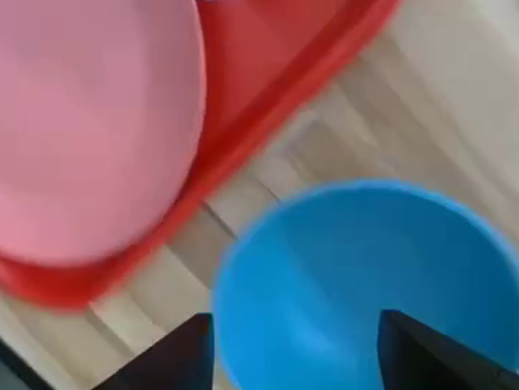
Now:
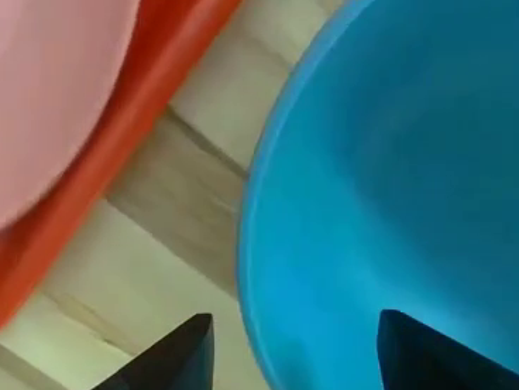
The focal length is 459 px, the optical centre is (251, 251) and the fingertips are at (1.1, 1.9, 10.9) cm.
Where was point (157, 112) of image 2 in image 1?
[197, 206]
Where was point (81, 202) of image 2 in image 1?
[152, 246]
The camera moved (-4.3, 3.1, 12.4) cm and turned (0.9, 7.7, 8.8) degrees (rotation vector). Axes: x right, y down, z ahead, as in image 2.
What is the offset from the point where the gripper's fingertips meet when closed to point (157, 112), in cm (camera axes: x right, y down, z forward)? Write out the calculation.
Same point in image 1: (197, 206)
Lens distortion: small
Corrected for the turn = (197, 206) rotated by (-0.9, -7.7, -8.8) degrees = (127, 226)
Shift in y = 226 - 112 = 114 px
Pixels from centre = 226 - 251 = -25 px
Depth = (focal length * move down - pixels from centre * move ahead) / shift = (459 * 3.1 - (-25) * 12.4) / 114 = (1422.9 - (-310)) / 114 = 1732.9 / 114 = 15.2 cm
Right of the camera = (x - centre x) * depth / focal length = (157 - 251) * 15.2 / 459 = -3.1 cm
Down from the camera = (y - centre y) * depth / focal length = (112 - 251) * 15.2 / 459 = -4.6 cm
From the fingertips = (right, down, depth) - fingertips = (-3.1, -4.6, 15.2) - (1.1, 1.9, 10.9) = (-4.2, -6.5, 4.3) cm
Between the fingers? no
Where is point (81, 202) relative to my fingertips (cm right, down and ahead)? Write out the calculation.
Same point in image 1: (152, 246)
Lens distortion: small
Corrected for the turn = (152, 246) rotated by (-0.9, -7.7, -8.8) degrees = (86, 274)
Shift in y = 274 - 202 = 72 px
Pixels from centre = 274 - 251 = 23 px
Depth = (focal length * move down - pixels from centre * move ahead) / shift = (459 * 3.1 - 23 * 12.4) / 72 = (1422.9 - 285.2) / 72 = 1137.7 / 72 = 15.8 cm
Right of the camera = (x - centre x) * depth / focal length = (81 - 251) * 15.8 / 459 = -5.9 cm
Down from the camera = (y - centre y) * depth / focal length = (202 - 251) * 15.8 / 459 = -1.7 cm
From the fingertips = (right, down, depth) - fingertips = (-5.9, -1.7, 15.8) - (1.1, 1.9, 10.9) = (-7.0, -3.6, 4.9) cm
Between the fingers? no
